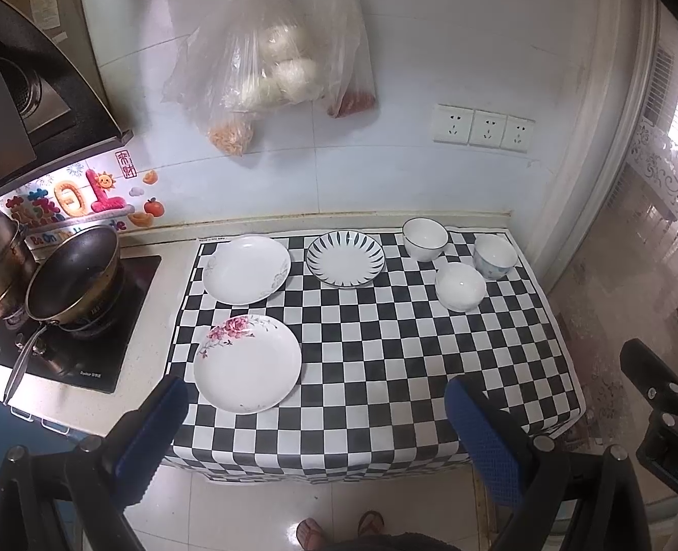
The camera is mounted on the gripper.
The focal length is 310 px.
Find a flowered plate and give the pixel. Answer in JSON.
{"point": [248, 364]}
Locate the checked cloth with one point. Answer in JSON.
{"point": [364, 347]}
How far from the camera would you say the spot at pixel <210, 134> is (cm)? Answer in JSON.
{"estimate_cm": 60.7}
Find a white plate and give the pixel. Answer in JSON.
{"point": [247, 269]}
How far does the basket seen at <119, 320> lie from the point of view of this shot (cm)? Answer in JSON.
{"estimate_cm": null}
